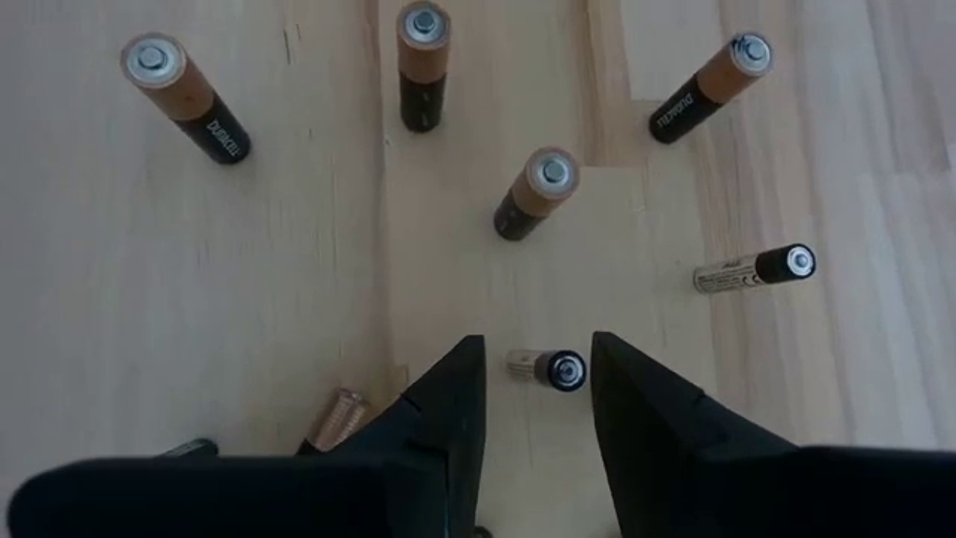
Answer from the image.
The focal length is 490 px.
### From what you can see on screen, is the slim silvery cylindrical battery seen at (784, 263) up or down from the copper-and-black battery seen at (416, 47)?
Down.

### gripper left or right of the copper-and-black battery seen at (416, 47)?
Right.

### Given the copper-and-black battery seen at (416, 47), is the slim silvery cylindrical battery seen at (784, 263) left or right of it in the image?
Right.

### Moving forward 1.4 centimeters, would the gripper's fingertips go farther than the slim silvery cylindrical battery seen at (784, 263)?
No.

